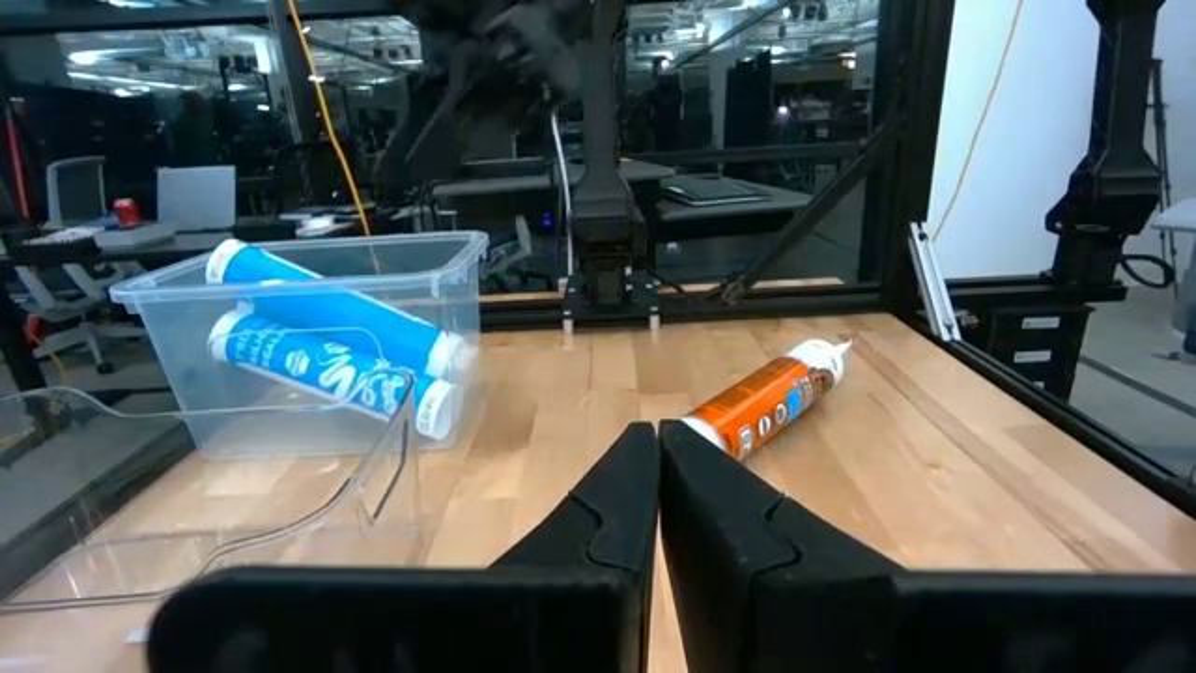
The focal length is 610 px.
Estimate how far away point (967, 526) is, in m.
0.380
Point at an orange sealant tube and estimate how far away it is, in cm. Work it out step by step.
Position in the image: (740, 419)
Edge pixels: (759, 371), (792, 421)
Apparent span = sqrt((792 - 759)**2 + (421 - 371)**2) = 60 px
True span ~ 4.7 cm
Depth = focal length * true span / apparent span = 610 * 4.7 / 60 = 47.8 cm
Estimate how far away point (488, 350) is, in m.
0.726
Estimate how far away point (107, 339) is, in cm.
360.7
